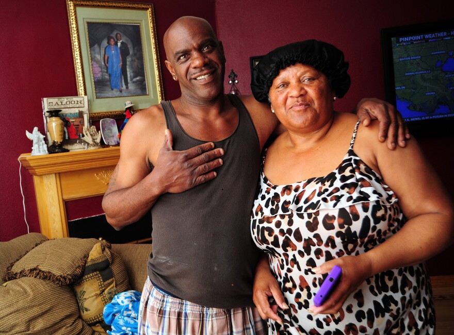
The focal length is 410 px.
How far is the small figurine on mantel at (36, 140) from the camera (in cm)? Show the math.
Opposite edges: (34, 126), (42, 155)
Actual size ≈ 24.5 cm
Size in pixels = √((42 − 34)² + (155 − 126)²) = 30 px
Distance = focal length × actual size / size in pixels = 410 × 24.5 / 30 = 334.8 cm
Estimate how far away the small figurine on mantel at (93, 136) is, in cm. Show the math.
Opposite edges: (92, 125), (92, 148)
Actual size ≈ 20.7 cm
Size in pixels = 148 − 125 = 23 px
Distance = focal length × actual size / size in pixels = 410 × 20.7 / 23 = 369.0 cm
